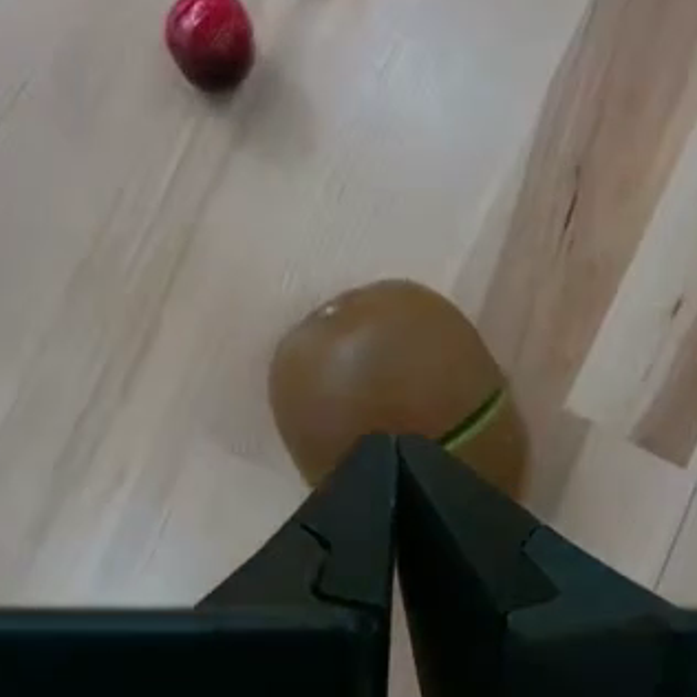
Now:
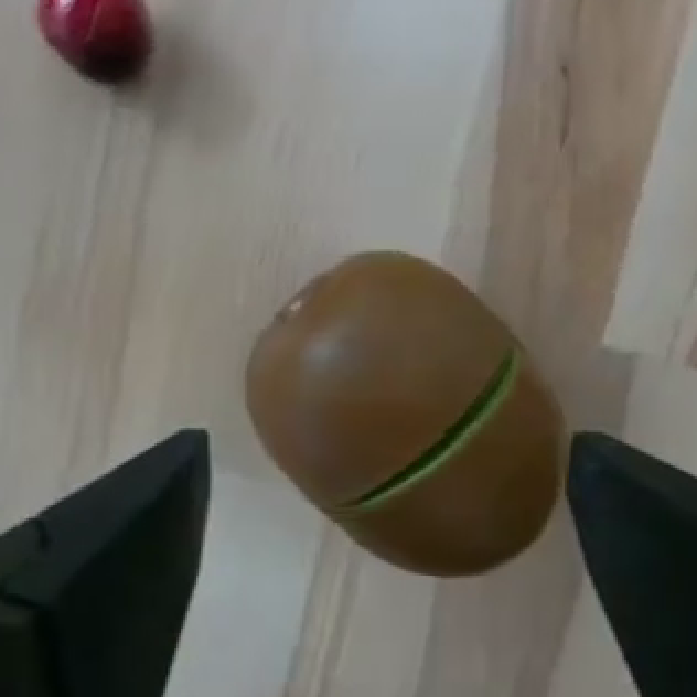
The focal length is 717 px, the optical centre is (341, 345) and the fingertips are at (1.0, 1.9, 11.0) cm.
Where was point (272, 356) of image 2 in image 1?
[303, 346]
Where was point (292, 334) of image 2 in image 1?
[322, 332]
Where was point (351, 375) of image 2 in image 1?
[366, 378]
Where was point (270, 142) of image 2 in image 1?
[325, 174]
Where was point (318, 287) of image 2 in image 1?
[350, 299]
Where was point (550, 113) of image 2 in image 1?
[560, 202]
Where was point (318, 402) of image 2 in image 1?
[334, 394]
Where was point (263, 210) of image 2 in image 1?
[305, 232]
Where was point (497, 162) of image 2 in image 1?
[509, 231]
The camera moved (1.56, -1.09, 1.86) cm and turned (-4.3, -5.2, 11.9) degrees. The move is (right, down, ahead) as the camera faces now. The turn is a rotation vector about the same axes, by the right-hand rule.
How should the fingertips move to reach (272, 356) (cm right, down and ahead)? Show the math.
Same point in image 1: (303, 346)
Lens distortion: small
Corrected for the turn = (303, 346) rotated by (4.3, 5.2, -11.9) degrees = (363, 294)
Shift in x = 363 − 272 = 91 px
Pixels from centre = 363 − 341 = 22 px
Depth = (focal length × move right − pixels from centre × move ahead) ÷ shift = (717 × 1.56 − 22 × 1.86) ÷ 91 = (1118.52 − 40.92) ÷ 91 = 1077.6 ÷ 91 = 11.8 cm
Right of the camera = (x − centre x) × depth ÷ focal length = (272 − 341) × 11.8 ÷ 717 = -1.1 cm
Down from the camera = (y − centre y) × depth ÷ focal length = (356 − 345) × 11.8 ÷ 717 = 0.2 cm
Offset = (right, down, depth) − fingertips = (-1.1, 0.2, 11.8) − (1.0, 1.9, 11.0) = (-2.1, -1.7, 0.8) cm
Between the fingers? maybe
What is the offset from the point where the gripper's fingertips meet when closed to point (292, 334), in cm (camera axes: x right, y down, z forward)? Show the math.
Same point in image 1: (322, 332)
Lens distortion: small
Corrected for the turn = (322, 332) rotated by (4.3, 5.2, -11.9) degrees = (379, 276)
Shift in x = 379 − 292 = 87 px
Pixels from centre = 379 − 341 = 38 px
Depth = (focal length × move right − pixels from centre × move ahead) ÷ shift = (717 × 1.56 − 38 × 1.86) ÷ 87 = (1118.52 − 70.68) ÷ 87 = 1047.84 ÷ 87 = 12.0 cm
Right of the camera = (x − centre x) × depth ÷ focal length = (292 − 341) × 12.0 ÷ 717 = -0.8 cm
Down from the camera = (y − centre y) × depth ÷ focal length = (334 − 345) × 12.0 ÷ 717 = -0.2 cm
Offset = (right, down, depth) − fingertips = (-0.8, -0.2, 12.0) − (1.0, 1.9, 11.0) = (-1.8, -2.1, 1.0) cm
Between the fingers? no
